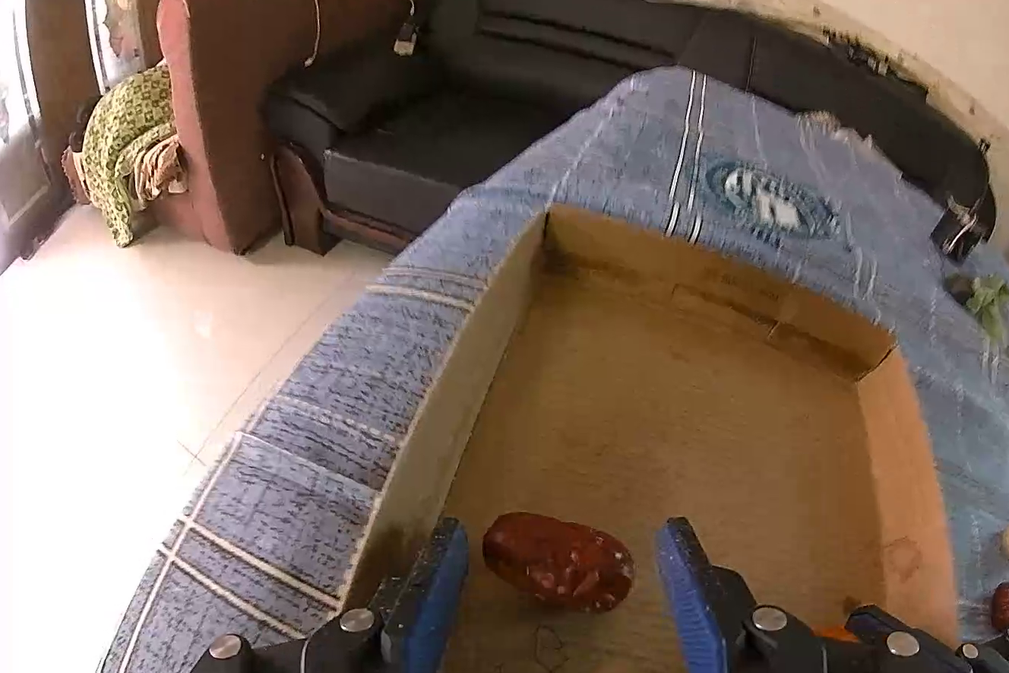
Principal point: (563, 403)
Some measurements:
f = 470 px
Question: Relative to the camera, what is the 3D location of the red date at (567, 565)? Give three values in m along the axes x right, y forward, z up.
Answer: (0.001, 0.120, -0.042)

